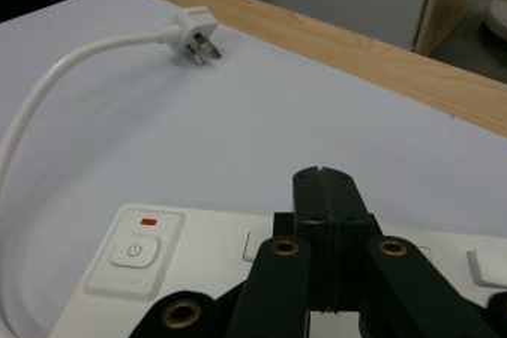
A robot ignoring depth compares the image sizes of the power button at (137, 248) and the plug at (195, 21). Would it overestimate or underestimate the true size of the plug at (195, 21) relative to the power button at (137, 248)? Answer: Underestimate.
Is the left half of the image free of the power button at (137, 248)? Answer: No.
